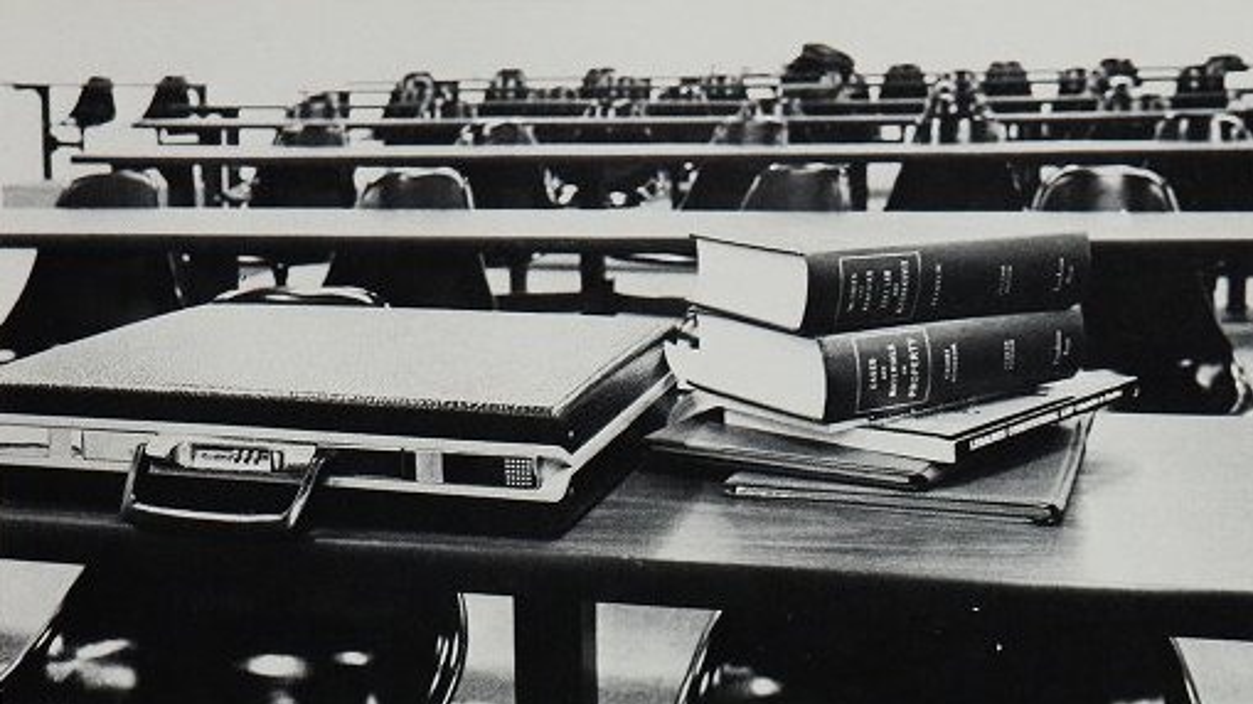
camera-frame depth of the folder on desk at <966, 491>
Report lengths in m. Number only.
1.53
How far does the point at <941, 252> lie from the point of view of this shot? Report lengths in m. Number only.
1.58
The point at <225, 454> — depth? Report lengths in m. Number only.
1.49
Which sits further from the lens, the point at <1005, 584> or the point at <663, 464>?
point at <663, 464>
